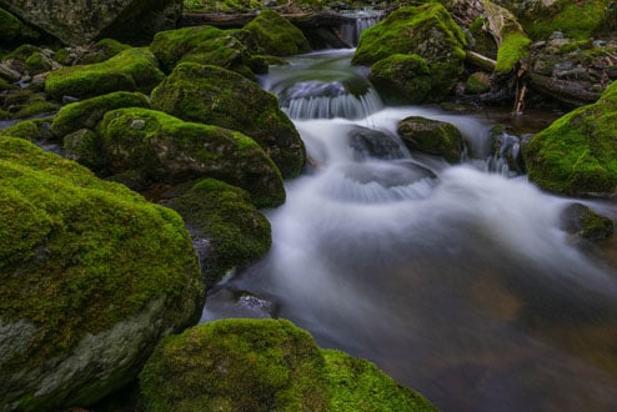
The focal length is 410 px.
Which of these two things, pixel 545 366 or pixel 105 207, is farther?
pixel 545 366

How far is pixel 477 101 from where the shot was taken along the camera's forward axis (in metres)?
8.66

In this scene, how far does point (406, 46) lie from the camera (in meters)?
9.30

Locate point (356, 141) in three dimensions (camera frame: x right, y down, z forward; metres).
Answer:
(0.87, -1.15, 7.00)

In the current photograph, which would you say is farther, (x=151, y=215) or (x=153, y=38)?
(x=153, y=38)

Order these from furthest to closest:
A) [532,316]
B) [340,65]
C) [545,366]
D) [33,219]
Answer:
[340,65], [532,316], [545,366], [33,219]

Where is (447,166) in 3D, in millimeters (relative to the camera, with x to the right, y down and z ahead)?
(2376, -688, 6722)

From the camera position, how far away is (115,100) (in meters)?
5.40

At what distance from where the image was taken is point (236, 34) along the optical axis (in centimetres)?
953

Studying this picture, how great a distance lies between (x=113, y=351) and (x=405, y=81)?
812cm

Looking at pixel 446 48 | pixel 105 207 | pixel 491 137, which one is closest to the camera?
pixel 105 207

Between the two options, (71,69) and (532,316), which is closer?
(532,316)

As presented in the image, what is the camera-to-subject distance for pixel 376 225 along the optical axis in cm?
531

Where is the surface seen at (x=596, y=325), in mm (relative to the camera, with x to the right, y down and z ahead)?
(2564, 1043, 3565)

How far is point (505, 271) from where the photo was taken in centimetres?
438

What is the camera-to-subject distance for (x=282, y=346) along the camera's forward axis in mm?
2295

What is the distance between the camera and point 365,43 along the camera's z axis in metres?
10.5

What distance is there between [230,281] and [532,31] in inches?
417

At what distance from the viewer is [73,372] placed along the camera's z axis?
186cm

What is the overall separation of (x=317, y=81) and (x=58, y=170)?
716cm

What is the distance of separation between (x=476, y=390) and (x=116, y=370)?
238 centimetres

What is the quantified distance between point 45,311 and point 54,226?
1.23 ft

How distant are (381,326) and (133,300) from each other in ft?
7.59
